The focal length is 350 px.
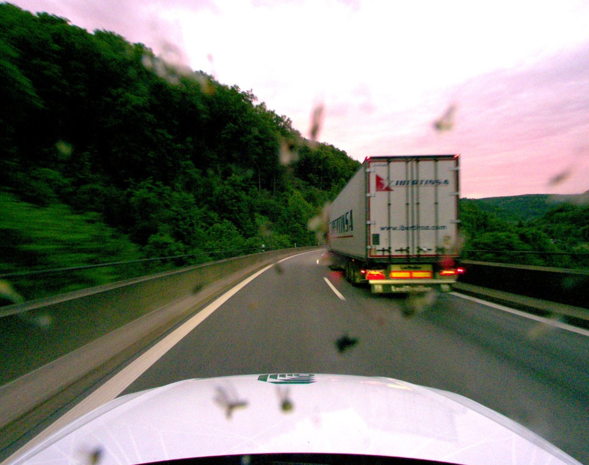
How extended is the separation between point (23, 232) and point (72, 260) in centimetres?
213

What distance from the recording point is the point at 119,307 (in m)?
5.80

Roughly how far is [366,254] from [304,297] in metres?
2.14

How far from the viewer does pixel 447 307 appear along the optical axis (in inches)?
333

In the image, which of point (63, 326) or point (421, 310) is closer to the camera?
point (63, 326)

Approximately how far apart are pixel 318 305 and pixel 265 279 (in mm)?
6756

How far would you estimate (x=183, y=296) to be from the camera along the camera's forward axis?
9229 mm

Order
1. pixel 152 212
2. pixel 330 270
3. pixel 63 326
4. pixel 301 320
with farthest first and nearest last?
1. pixel 152 212
2. pixel 330 270
3. pixel 301 320
4. pixel 63 326

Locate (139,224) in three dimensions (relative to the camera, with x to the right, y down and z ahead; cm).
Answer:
(-3355, -170, 7407)

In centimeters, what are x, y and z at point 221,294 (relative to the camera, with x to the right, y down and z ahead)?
(-223, 185, 1038)

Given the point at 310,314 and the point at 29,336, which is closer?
the point at 29,336

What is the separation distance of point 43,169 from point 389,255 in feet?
247

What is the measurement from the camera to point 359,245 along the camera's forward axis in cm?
1087

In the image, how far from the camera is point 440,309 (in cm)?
824

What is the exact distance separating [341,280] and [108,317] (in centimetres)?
1057

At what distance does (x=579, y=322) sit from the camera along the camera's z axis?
6.53m

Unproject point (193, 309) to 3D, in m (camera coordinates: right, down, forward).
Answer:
(-2.30, 1.72, 7.71)

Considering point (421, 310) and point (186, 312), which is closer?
point (186, 312)

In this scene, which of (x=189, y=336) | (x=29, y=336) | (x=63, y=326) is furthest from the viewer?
(x=189, y=336)

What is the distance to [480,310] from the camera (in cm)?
798

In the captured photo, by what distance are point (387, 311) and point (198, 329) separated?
419cm

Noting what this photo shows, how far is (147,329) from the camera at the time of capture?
18.2ft

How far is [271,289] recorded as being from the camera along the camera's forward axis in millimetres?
11393
